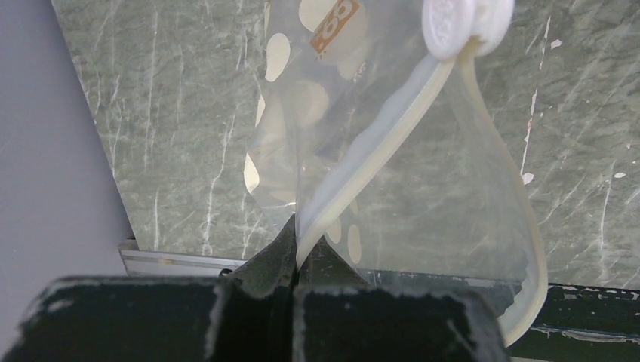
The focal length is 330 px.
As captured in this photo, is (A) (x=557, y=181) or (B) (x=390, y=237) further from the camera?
(B) (x=390, y=237)

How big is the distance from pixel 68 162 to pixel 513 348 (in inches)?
24.23

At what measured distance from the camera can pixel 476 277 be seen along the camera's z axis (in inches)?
15.18

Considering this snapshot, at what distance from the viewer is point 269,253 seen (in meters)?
0.098

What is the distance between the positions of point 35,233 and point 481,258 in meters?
0.525

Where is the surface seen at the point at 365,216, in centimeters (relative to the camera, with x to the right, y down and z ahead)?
(5.5, 3.9, 38.4)

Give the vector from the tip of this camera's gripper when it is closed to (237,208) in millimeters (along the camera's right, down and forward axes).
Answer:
(-100, 16, 273)

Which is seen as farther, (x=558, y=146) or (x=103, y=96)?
(x=103, y=96)

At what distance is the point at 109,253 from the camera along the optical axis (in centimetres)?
48.8

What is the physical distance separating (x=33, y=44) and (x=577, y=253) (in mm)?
645

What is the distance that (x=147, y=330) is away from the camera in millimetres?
31

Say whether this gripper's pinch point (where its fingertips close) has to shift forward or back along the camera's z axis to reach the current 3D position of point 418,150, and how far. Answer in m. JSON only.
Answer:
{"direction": "forward", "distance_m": 0.190}

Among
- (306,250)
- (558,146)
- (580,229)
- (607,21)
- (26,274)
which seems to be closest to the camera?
(306,250)

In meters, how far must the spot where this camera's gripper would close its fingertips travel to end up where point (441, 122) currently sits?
0.229

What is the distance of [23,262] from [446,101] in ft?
1.630

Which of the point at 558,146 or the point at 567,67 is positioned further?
the point at 558,146

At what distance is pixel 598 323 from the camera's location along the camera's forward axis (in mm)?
372

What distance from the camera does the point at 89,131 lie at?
1.404 ft

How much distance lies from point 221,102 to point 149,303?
0.361 metres

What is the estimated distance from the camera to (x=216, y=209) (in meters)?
0.430

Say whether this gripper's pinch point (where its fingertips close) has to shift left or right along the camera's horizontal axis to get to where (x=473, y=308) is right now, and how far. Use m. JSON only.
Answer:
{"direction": "right", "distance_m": 0.022}

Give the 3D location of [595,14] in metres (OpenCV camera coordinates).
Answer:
(0.225, -0.137, 0.263)

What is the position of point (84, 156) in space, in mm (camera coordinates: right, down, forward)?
(-313, -36, 431)

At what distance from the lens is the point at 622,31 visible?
263 mm

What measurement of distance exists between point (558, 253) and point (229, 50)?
41.6 cm

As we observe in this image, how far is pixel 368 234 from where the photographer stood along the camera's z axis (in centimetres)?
39.4

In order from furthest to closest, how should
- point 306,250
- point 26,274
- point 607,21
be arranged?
point 26,274, point 607,21, point 306,250
